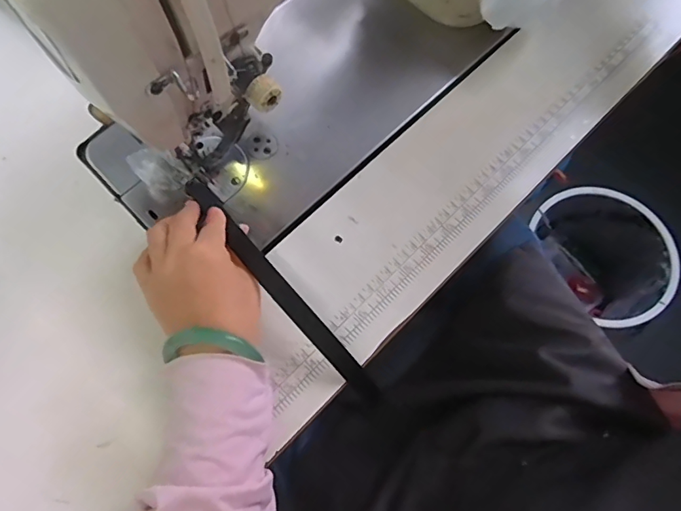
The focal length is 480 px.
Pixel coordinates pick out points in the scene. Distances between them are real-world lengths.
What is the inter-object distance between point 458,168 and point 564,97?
0.125 meters

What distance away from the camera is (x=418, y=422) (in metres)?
0.550

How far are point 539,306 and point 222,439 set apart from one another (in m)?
0.406

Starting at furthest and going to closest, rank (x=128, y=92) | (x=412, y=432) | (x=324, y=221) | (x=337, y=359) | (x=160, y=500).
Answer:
(x=412, y=432) > (x=324, y=221) > (x=337, y=359) > (x=160, y=500) > (x=128, y=92)

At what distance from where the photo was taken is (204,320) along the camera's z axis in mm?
298

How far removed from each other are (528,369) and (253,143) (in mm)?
368

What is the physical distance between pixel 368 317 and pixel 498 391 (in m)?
0.239

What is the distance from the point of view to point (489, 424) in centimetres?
49.1

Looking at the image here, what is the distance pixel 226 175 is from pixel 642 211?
2.718 ft

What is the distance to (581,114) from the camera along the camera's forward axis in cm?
42.5

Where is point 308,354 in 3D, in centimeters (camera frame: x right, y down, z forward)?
(-2.3, 7.3, 35.3)

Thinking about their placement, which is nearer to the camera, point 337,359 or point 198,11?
point 198,11

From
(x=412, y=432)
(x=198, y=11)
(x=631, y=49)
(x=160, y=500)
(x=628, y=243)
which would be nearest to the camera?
(x=198, y=11)

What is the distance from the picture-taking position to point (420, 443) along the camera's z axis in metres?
0.537

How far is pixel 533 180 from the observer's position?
404 mm

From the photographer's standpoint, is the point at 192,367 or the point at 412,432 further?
the point at 412,432

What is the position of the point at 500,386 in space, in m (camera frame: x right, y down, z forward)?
(0.175, 0.142, 0.523)

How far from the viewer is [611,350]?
1.745ft

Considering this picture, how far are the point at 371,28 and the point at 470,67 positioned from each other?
4.04 inches

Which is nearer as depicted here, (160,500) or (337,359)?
(160,500)

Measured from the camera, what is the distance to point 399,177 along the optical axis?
1.320 feet

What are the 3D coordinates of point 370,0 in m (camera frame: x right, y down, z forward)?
(0.030, -0.249, 0.470)

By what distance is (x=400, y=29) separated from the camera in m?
0.462
